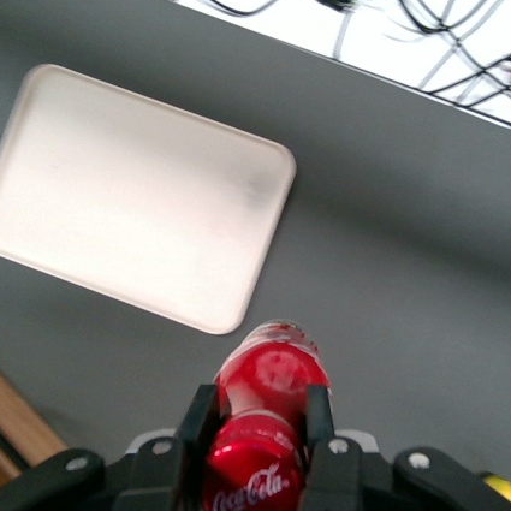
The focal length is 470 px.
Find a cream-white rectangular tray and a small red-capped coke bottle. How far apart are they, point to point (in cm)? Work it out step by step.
Cream-white rectangular tray: pixel (123, 194), depth ≈ 62.3 cm
Small red-capped coke bottle: pixel (253, 467), depth ≈ 11.2 cm
Gap across the image ≈ 24.7 cm
Depth gap = 62.3 − 11.2 = 51.1 cm
Straight-line distance = √(gap across the image² + depth gap²) = √(24.7² + 51.1²) = 56.8 cm
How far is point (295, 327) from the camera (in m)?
0.22
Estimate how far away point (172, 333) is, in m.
0.62
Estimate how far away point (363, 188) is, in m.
0.62
